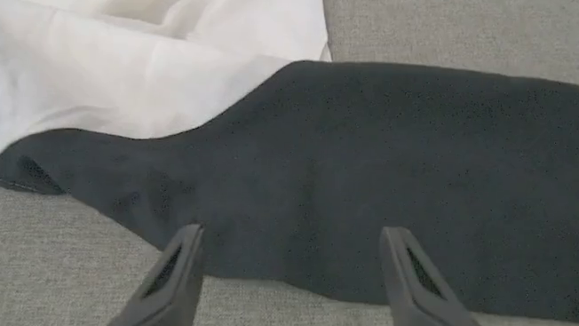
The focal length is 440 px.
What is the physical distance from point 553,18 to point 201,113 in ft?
0.724

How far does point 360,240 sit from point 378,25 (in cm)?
15.1

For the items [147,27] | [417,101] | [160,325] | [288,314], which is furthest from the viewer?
[147,27]

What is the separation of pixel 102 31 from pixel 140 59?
26 mm

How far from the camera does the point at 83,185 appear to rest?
0.577ft

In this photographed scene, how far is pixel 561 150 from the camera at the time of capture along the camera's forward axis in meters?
0.192

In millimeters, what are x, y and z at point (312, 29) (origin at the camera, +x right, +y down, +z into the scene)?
(13, -78, 261)

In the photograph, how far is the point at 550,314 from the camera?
157 millimetres

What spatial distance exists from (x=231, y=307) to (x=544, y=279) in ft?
0.397

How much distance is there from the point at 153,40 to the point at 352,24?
122 mm

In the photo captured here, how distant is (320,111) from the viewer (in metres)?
0.201

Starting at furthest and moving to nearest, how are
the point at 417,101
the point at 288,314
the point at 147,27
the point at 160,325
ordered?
the point at 147,27 → the point at 417,101 → the point at 288,314 → the point at 160,325

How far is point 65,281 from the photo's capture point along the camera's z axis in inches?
7.04

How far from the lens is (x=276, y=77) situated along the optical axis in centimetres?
19.9

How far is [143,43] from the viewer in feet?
0.697

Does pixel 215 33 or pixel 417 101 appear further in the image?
pixel 215 33

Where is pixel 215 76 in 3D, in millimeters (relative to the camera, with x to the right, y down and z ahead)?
(-34, -39, 202)

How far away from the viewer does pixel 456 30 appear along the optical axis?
0.854 ft

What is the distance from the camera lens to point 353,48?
0.255m

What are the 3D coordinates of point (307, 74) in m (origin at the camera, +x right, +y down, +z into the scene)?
(0.008, -0.040, 0.200)

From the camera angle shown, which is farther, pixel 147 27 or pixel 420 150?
pixel 147 27

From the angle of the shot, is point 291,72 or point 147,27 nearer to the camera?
point 291,72

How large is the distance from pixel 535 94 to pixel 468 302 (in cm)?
10.2
